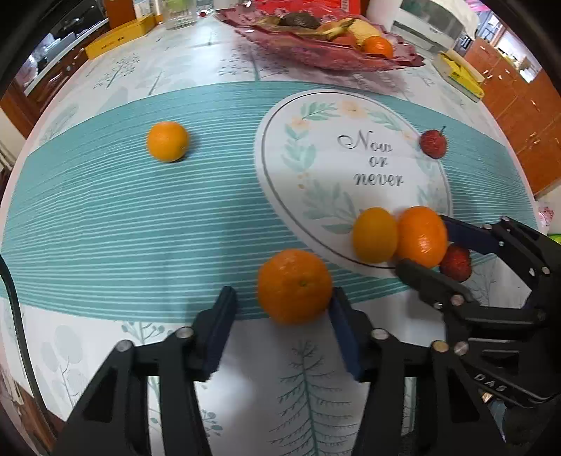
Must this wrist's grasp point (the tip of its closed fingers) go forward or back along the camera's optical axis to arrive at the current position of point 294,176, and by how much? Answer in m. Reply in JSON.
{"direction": "forward", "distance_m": 0.024}

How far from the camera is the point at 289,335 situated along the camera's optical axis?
122mm

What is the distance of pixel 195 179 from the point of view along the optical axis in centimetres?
14.7

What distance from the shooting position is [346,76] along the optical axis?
0.213m

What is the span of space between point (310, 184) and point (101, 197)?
6.88 inches

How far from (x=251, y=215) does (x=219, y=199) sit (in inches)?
1.02

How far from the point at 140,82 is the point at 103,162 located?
14.0 cm

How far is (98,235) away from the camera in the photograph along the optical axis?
0.414 ft

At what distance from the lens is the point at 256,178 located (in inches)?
5.97

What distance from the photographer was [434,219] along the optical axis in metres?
0.118

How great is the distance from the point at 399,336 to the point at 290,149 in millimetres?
165

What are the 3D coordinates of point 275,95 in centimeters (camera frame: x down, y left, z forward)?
(-14.2, 0.4, 18.3)

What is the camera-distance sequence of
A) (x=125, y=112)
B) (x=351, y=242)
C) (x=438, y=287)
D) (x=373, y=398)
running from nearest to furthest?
(x=373, y=398)
(x=438, y=287)
(x=351, y=242)
(x=125, y=112)

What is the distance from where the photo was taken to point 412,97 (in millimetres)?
223

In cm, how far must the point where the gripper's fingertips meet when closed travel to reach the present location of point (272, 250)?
2.8

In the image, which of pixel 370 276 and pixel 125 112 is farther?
pixel 125 112

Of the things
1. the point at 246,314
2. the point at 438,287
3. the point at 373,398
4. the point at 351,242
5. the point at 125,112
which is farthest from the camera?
the point at 125,112

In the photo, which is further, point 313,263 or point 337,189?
point 337,189

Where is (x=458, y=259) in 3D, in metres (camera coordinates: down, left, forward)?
(0.017, -0.139, 0.123)

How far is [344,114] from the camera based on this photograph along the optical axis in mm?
185

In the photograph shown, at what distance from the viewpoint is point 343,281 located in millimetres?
136

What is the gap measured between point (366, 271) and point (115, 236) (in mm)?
184

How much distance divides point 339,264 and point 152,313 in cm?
12.8

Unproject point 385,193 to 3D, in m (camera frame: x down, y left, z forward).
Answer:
(-0.036, -0.088, 0.160)

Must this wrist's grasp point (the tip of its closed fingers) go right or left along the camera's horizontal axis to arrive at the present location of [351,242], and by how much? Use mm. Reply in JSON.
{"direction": "right", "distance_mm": 50}

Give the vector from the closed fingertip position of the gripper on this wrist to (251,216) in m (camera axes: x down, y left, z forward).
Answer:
(-0.049, 0.018, 0.012)

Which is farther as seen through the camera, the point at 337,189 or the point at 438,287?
the point at 337,189
